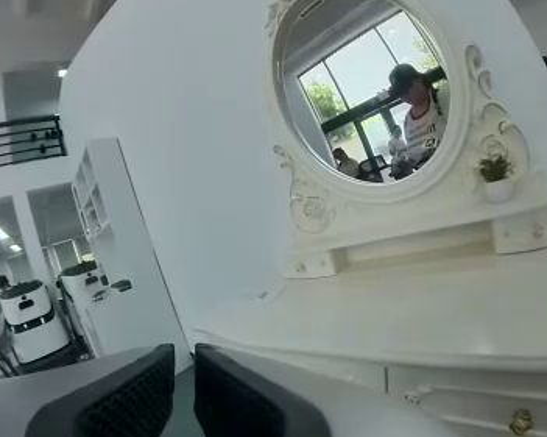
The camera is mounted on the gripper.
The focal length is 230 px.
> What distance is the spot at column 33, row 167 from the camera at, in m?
2.109
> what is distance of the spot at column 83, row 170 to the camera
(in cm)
158.8
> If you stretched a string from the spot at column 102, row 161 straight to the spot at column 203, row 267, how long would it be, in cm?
108.5
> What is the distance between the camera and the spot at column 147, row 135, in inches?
47.7
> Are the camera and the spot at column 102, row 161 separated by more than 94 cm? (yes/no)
yes
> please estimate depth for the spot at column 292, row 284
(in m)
0.699
